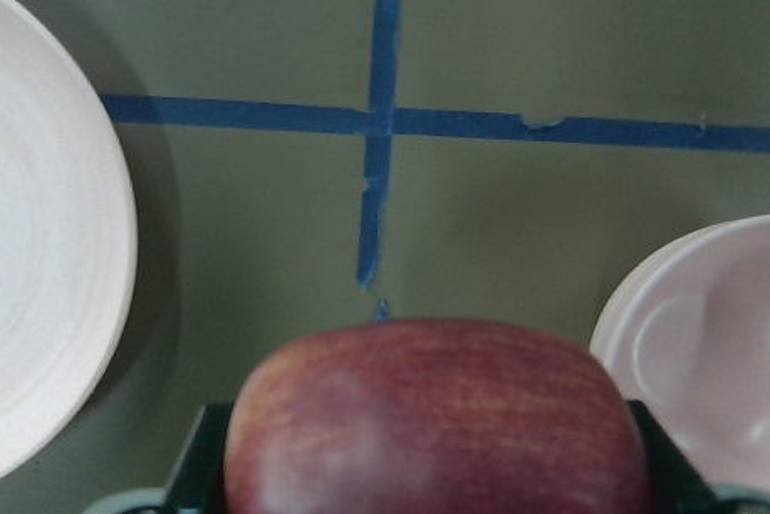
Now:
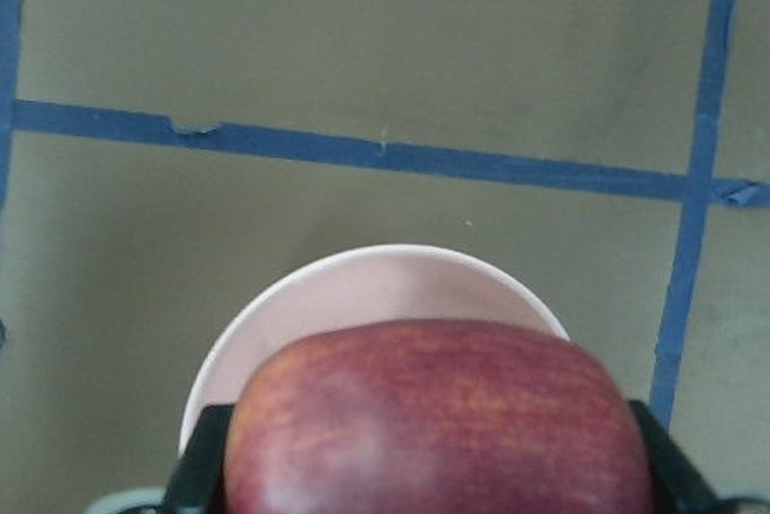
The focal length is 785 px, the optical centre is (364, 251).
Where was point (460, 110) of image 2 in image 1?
[768, 92]
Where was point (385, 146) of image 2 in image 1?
[703, 129]
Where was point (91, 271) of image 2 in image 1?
[458, 252]
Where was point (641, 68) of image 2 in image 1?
out of view
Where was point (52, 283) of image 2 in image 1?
[426, 264]
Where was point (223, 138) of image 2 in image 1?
[567, 130]
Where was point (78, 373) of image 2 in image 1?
hidden
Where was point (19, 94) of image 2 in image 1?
[397, 104]
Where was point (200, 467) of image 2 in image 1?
on the gripper
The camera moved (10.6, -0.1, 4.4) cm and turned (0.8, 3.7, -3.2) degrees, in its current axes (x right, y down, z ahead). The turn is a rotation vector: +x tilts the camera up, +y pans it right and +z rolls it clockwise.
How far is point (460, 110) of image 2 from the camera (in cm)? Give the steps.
Match in image 1: (768, 92)
Lens distortion: small
With the camera's turn undone = (768, 92) rotated by (-0.8, -3.7, 3.2) degrees = (713, 129)
Shift in x = 713 - 460 = 253 px
Pixels from centre = 713 - 364 = 349 px
Depth = (focal length × move right - pixels from centre × move ahead) / shift = (785 × 10.6 - 349 × 4.4) / 253 = (8321 - 1535.6) / 253 = 6785.4 / 253 = 26.8 cm
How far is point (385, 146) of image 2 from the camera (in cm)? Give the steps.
Match in image 1: (703, 129)
Lens distortion: small
With the camera's turn undone = (703, 129) rotated by (-0.8, -3.7, 3.2) degrees = (650, 160)
Shift in x = 650 - 385 = 265 px
Pixels from centre = 650 - 364 = 286 px
Depth = (focal length × move right - pixels from centre × move ahead) / shift = (785 × 10.6 - 286 × 4.4) / 265 = (8321 - 1258.4) / 265 = 7062.6 / 265 = 26.7 cm
